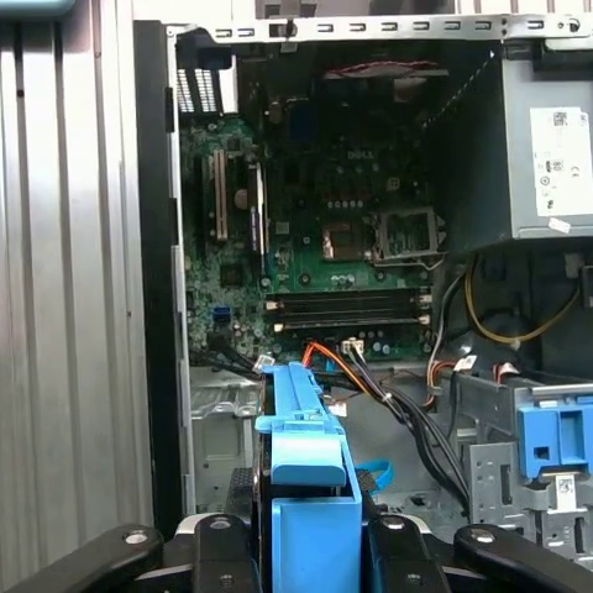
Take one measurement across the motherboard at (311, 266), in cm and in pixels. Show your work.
Actual span ≈ 19.9 cm
Edges: (310, 136), (312, 338)
Apparent span = sqrt((312 - 310)^2 + (338 - 136)^2) = 202 px
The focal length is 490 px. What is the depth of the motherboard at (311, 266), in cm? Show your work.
Distance = focal length * actual span / apparent span = 490 * 19.9 / 202 = 48.3 cm
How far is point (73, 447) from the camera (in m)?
0.487
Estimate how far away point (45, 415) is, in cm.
48.7
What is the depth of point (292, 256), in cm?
48.1
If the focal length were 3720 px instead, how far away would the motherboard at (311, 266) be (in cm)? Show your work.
Distance = focal length * actual span / apparent span = 3720 * 19.9 / 202 = 366.5 cm
